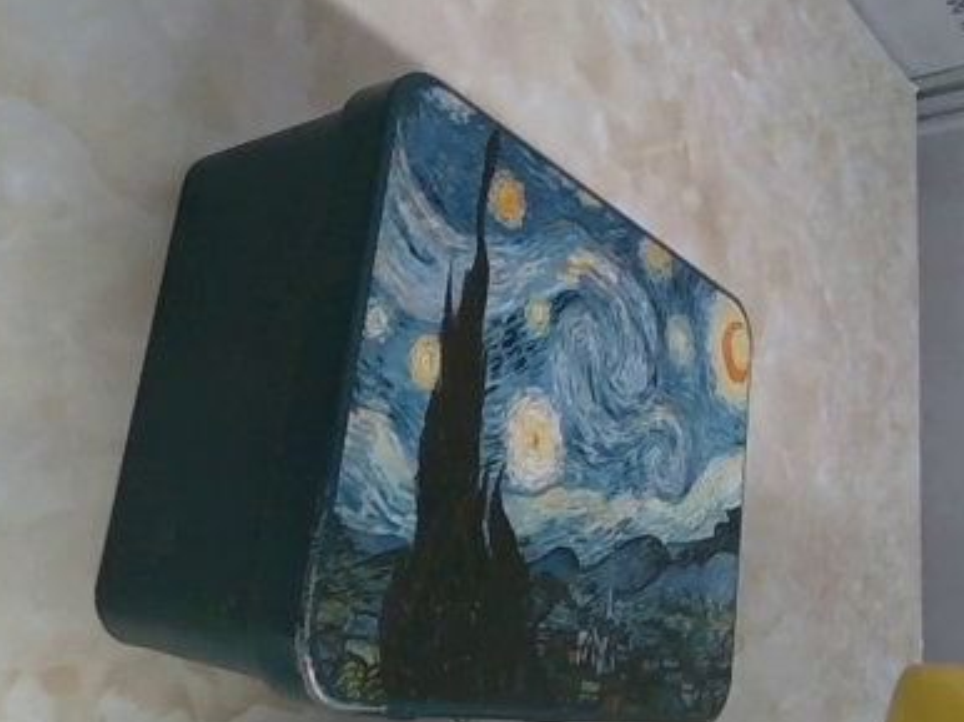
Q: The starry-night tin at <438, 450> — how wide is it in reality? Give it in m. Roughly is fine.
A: I'd put it at 0.13 m.
